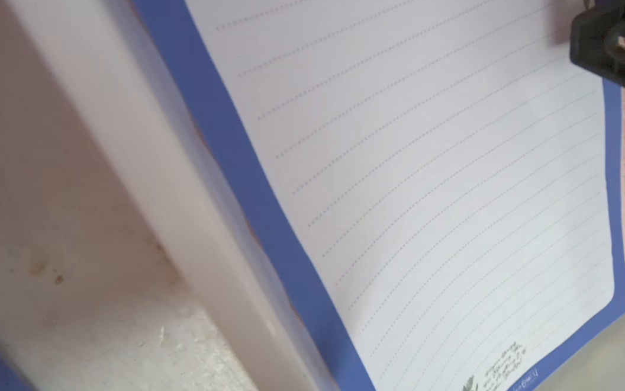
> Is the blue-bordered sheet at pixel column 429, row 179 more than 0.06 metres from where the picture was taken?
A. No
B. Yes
B.
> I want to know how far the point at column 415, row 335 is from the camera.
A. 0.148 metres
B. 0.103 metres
A.
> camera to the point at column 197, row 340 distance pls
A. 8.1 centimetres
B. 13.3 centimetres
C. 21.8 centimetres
B.
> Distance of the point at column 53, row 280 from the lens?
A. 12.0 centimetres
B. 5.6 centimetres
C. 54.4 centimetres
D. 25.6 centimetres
A.
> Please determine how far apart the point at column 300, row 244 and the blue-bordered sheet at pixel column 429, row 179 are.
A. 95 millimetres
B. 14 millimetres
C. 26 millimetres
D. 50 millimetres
D.
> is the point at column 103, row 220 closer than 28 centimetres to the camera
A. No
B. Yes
B.
